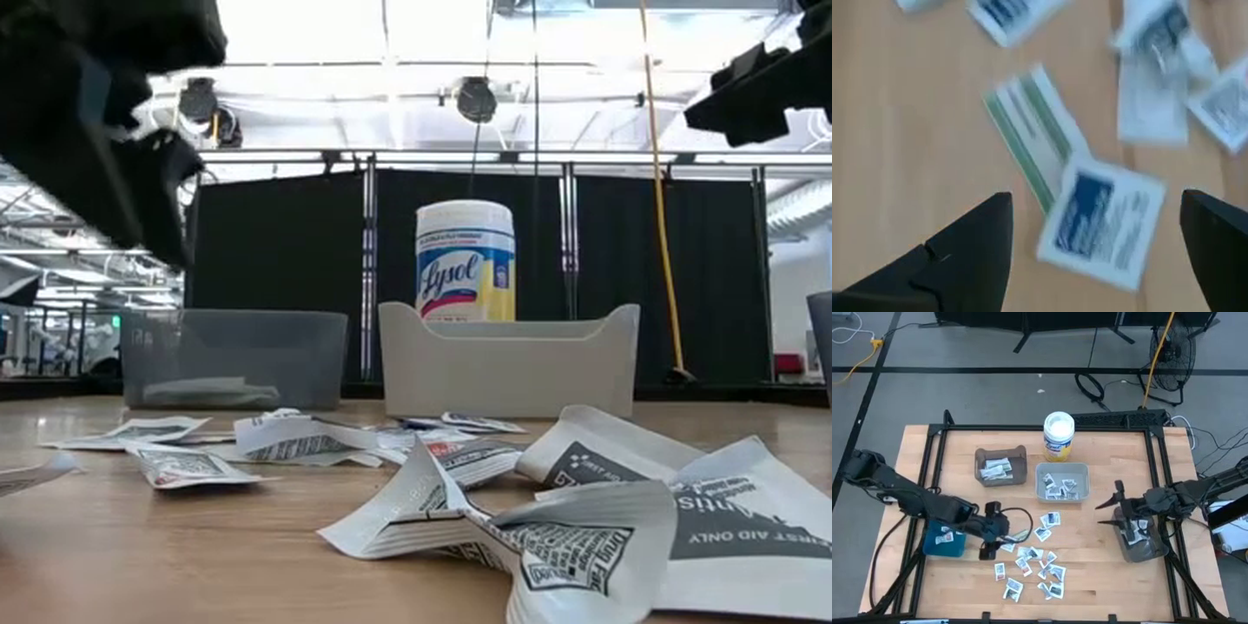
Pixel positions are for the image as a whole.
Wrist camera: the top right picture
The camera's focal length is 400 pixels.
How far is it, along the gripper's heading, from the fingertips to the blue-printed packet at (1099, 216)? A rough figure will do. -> About 6 centimetres.
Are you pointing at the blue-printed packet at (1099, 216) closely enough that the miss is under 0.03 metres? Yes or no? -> no
